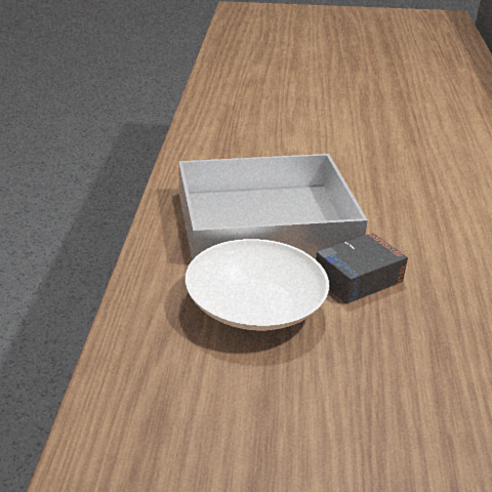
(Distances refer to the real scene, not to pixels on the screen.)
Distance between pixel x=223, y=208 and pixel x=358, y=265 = 26.2 cm
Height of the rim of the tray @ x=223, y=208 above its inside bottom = 5.4 cm
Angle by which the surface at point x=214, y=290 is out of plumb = 60 deg
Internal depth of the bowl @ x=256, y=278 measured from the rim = 3.6 cm
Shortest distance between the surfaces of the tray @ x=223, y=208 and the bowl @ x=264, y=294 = 0.8 cm
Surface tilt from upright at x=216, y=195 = 88 deg
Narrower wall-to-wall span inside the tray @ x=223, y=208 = 19.0 cm
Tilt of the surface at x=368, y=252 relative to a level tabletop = 0 deg
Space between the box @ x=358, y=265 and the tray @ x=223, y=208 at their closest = 0.7 cm
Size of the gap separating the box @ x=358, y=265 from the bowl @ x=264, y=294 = 1.7 cm
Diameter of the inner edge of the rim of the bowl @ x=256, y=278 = 17.2 cm
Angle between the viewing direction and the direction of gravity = 56 deg
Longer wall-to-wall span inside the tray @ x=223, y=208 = 23.1 cm
